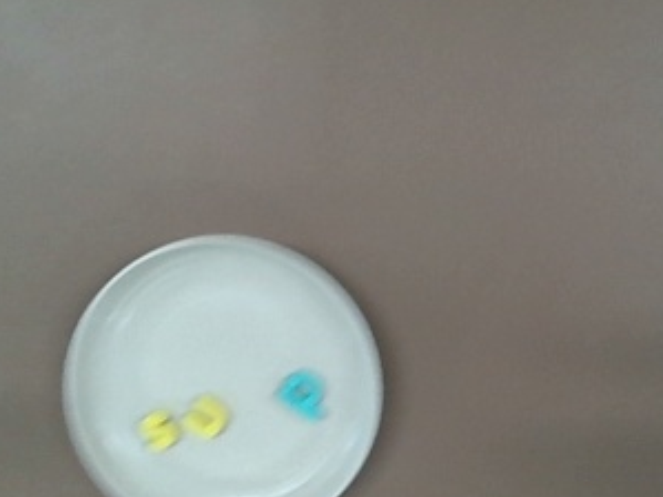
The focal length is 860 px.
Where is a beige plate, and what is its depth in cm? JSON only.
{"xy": [225, 389], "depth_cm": 56.3}
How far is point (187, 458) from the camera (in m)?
0.569
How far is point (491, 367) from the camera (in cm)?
56.1
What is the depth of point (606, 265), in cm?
55.2
